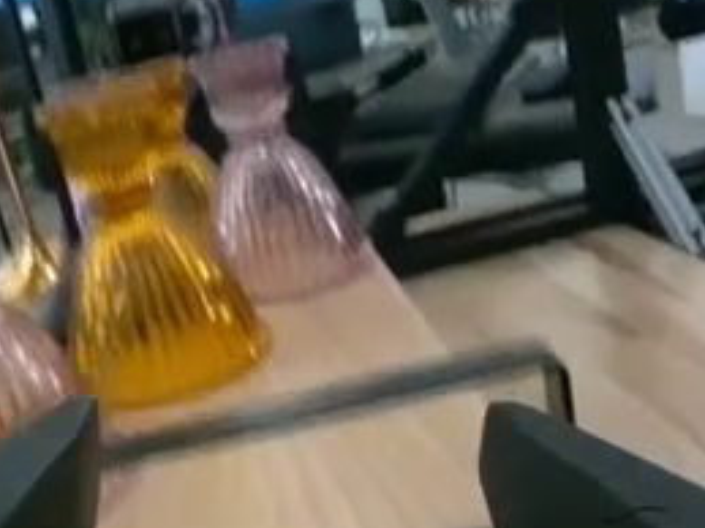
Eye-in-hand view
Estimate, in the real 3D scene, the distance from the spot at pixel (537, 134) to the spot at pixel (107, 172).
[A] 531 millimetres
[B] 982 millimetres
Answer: A
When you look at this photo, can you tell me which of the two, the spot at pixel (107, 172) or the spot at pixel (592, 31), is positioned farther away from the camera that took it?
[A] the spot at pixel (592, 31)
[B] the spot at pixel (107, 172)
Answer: A
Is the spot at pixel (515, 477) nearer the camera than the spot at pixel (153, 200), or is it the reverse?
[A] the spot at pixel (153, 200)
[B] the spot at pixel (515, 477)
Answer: B
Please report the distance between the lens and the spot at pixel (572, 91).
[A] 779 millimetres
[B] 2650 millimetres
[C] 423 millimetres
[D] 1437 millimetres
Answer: A
